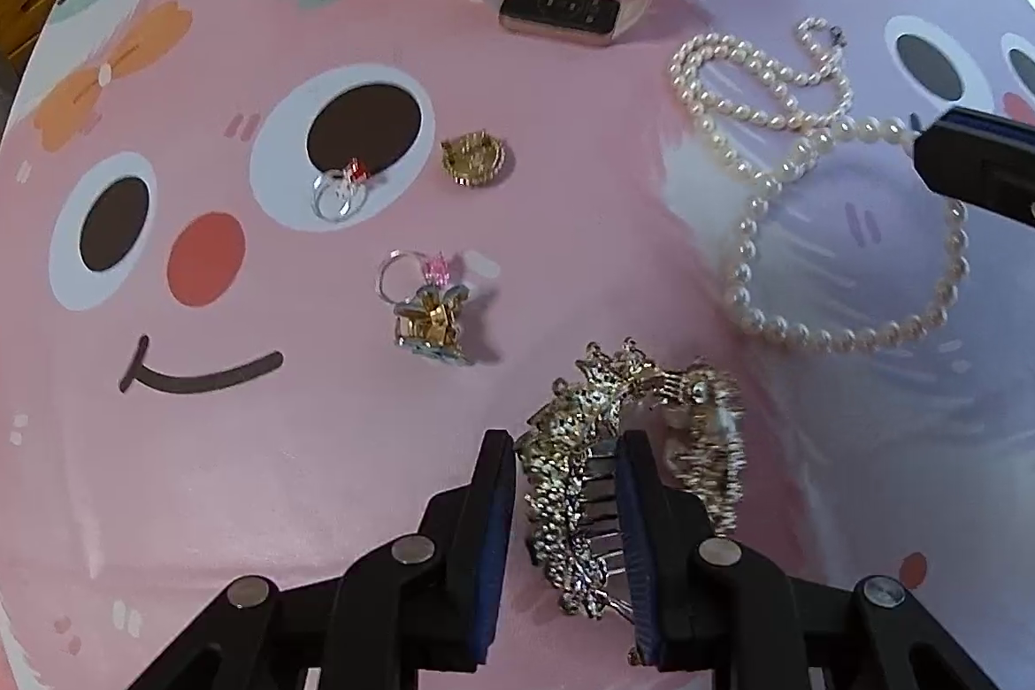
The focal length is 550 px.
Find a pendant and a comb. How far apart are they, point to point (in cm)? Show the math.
Pendant: pixel (474, 158), depth ~ 16.2 cm
Comb: pixel (567, 476), depth ~ 11.6 cm
Difference across the image ~ 8.8 cm
Depth difference = 16.2 - 11.6 = 4.6 cm
Distance = sqrt(difference across the image**2 + depth difference**2) = sqrt(8.8**2 + 4.6**2) = 9.9 cm
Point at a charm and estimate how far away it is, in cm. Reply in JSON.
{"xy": [430, 310], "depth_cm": 13.8}
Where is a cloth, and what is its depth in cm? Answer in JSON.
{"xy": [117, 508], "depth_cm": 13.1}
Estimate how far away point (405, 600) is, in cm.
6.9
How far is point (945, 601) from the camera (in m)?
0.128
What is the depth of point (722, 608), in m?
0.068
